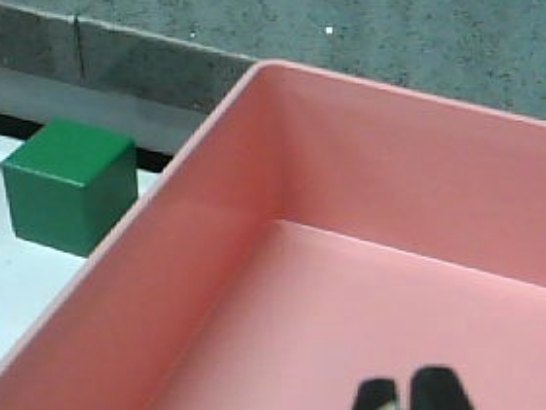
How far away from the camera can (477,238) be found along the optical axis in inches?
19.94

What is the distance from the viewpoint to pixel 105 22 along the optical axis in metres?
0.536

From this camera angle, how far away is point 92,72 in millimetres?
555

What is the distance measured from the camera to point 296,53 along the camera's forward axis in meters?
0.520

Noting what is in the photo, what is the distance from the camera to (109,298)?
15.32 inches

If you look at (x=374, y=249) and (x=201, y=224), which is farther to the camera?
(x=374, y=249)

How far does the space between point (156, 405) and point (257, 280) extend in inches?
3.68

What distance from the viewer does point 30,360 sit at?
347 millimetres

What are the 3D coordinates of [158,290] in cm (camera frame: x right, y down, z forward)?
(-4.9, 3.7, 42.9)

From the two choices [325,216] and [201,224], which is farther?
[325,216]

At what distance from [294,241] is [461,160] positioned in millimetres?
108

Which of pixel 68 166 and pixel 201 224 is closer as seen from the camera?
pixel 201 224

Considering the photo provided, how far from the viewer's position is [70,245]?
52.9cm

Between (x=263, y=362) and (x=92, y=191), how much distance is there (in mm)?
128

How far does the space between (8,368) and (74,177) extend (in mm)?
182

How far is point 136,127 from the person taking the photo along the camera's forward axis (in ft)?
1.891

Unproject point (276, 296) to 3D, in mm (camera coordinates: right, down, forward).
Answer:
(2, 47, 500)

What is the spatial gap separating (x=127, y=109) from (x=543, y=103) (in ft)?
0.782

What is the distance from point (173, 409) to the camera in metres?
0.442

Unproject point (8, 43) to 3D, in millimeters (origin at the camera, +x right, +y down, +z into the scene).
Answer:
(-146, -91, 562)

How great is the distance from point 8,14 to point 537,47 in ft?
0.970
